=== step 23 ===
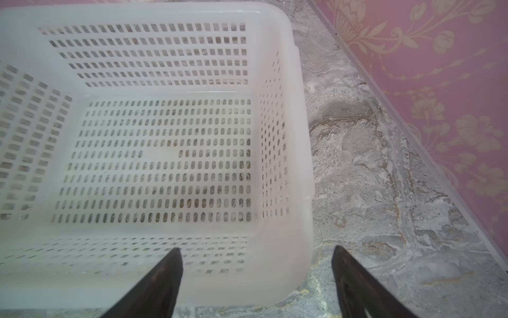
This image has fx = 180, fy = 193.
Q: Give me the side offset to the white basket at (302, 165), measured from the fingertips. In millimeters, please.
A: 39mm to the right
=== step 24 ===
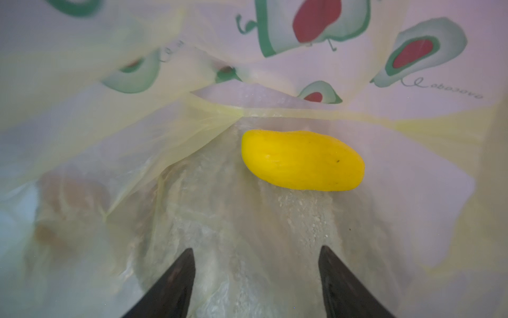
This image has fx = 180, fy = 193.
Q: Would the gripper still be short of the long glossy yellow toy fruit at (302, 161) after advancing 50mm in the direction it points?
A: yes
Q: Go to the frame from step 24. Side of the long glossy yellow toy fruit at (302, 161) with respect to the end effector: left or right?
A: right
